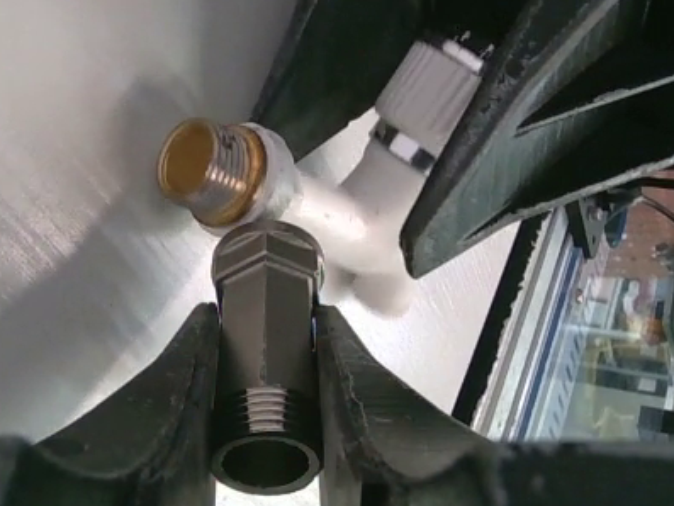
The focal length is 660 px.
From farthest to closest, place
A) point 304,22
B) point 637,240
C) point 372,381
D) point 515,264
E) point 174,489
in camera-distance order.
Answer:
point 637,240, point 515,264, point 304,22, point 372,381, point 174,489

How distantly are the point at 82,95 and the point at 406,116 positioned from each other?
0.278 ft

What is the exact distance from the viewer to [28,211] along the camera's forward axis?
0.411ft

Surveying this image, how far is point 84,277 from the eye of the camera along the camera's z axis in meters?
0.137

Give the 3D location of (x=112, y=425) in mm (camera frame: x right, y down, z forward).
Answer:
(-28, 22, 81)

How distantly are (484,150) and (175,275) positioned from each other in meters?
0.078

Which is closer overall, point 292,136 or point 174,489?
point 174,489

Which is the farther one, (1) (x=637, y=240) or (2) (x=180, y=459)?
(1) (x=637, y=240)

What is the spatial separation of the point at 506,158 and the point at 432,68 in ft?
0.153

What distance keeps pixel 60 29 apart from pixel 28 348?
65 mm

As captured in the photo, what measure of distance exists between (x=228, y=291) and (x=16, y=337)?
0.043 m

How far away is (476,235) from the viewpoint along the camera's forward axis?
0.147 meters

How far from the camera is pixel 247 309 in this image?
0.131 meters

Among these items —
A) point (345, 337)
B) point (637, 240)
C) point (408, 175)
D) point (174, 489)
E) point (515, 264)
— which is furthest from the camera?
point (637, 240)

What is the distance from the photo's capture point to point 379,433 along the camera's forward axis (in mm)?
80

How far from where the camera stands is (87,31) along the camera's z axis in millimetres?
134

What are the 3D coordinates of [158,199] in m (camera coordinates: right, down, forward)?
(-0.042, -0.013, 0.153)

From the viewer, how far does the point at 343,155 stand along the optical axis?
216 millimetres

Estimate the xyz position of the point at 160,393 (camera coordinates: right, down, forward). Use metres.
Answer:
(-0.025, 0.020, 0.093)

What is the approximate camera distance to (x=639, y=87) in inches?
5.73

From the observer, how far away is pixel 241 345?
125 mm

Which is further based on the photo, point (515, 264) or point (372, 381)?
point (515, 264)

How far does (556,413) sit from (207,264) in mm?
325
